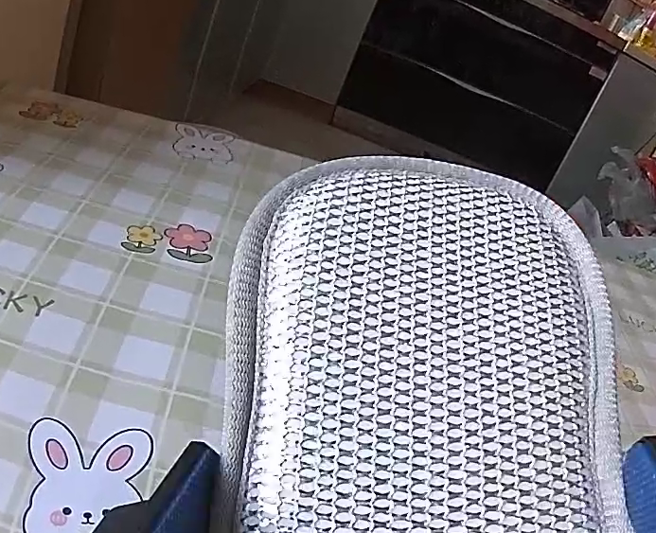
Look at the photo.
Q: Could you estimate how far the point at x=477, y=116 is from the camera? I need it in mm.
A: It's roughly 2158 millimetres from the lens.
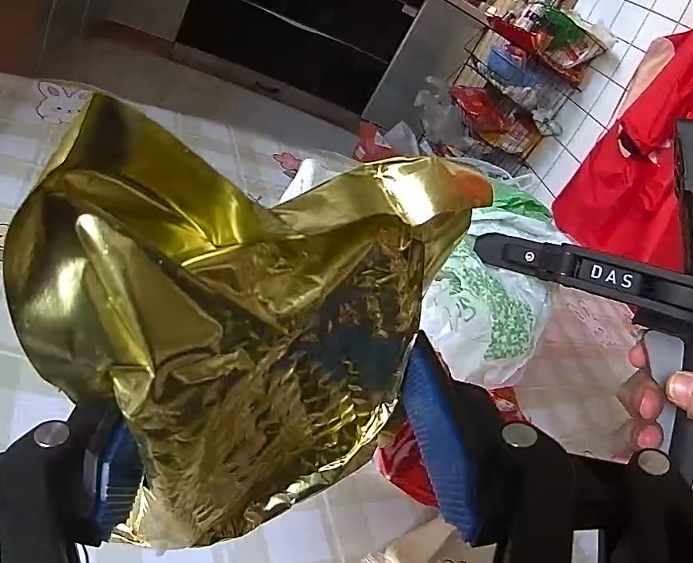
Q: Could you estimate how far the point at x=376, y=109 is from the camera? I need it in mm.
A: It's roughly 2104 millimetres from the lens.
